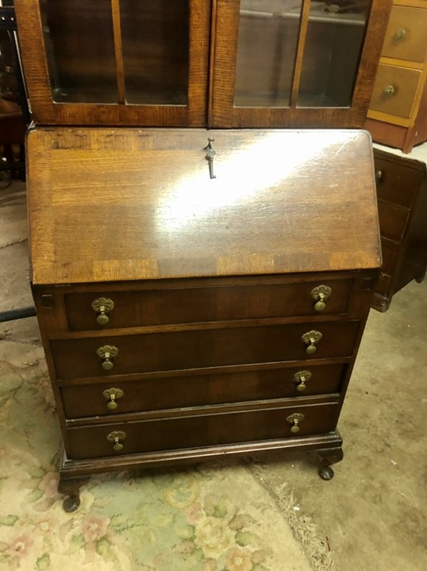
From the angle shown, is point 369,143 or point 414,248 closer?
point 369,143

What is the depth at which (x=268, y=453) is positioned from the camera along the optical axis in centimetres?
147

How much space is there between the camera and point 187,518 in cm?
144

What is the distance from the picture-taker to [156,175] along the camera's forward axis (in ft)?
3.59

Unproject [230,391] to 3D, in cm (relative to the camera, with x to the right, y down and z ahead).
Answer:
(5, 29, 133)

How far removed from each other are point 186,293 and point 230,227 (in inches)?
7.1

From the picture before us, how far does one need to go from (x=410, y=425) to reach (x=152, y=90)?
1473 mm

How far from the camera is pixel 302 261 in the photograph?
1.11m

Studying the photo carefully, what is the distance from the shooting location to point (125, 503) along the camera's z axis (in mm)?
1470

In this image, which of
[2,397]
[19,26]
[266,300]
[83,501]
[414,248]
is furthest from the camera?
[414,248]

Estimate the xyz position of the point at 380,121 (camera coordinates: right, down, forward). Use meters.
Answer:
(0.71, -0.70, 2.04)

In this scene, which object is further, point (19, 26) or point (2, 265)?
point (2, 265)

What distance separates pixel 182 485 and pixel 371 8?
141 centimetres

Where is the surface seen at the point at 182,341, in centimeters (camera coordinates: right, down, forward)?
(-8, 14, 119)

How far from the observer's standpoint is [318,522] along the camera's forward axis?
145 centimetres

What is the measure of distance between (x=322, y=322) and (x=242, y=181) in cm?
41

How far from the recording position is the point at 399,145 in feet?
6.61

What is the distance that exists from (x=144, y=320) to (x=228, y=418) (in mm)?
445

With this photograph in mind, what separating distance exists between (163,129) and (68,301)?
452 millimetres

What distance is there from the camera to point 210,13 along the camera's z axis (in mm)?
1002

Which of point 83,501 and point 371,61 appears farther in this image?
point 83,501

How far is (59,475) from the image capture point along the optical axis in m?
1.37

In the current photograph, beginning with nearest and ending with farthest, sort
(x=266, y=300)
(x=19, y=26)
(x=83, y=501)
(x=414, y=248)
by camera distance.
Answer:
(x=19, y=26) → (x=266, y=300) → (x=83, y=501) → (x=414, y=248)
